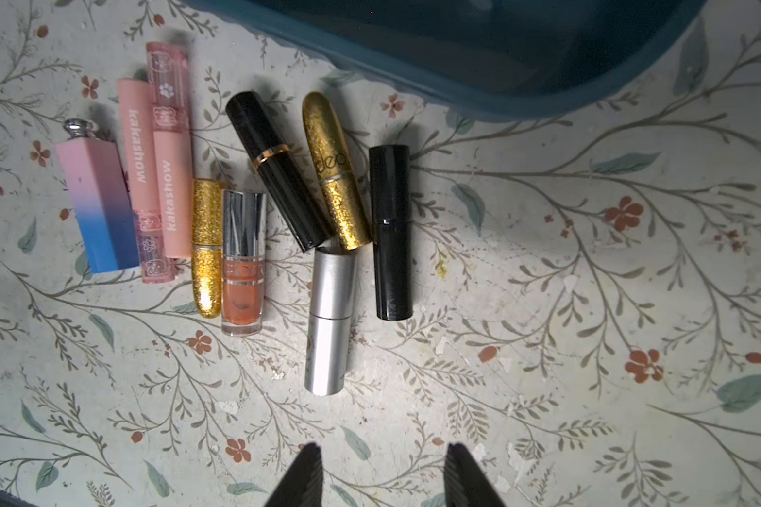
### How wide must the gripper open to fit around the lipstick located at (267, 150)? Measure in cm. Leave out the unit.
1.8

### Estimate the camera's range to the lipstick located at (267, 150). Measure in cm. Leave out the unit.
16.3

